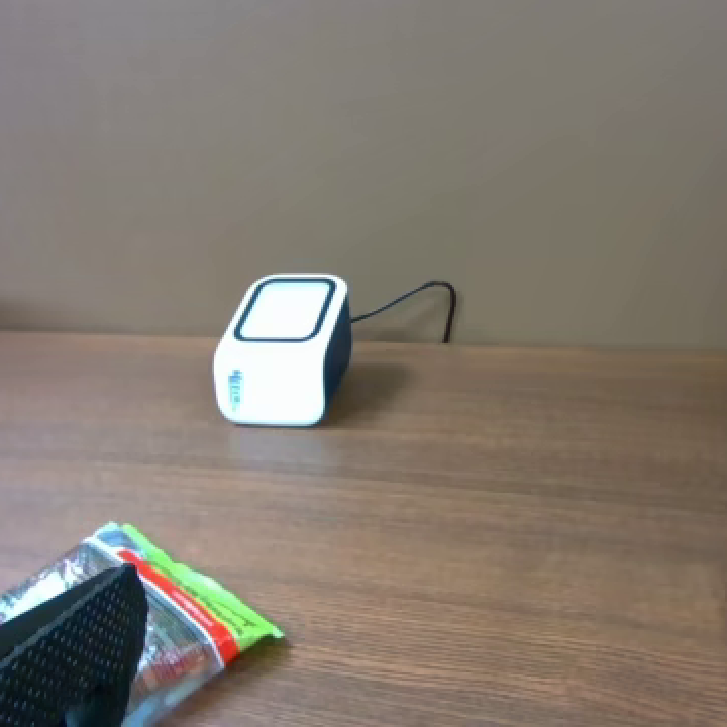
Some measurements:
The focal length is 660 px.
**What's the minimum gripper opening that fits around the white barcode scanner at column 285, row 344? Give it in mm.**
103 mm

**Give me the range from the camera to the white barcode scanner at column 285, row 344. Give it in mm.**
503 mm

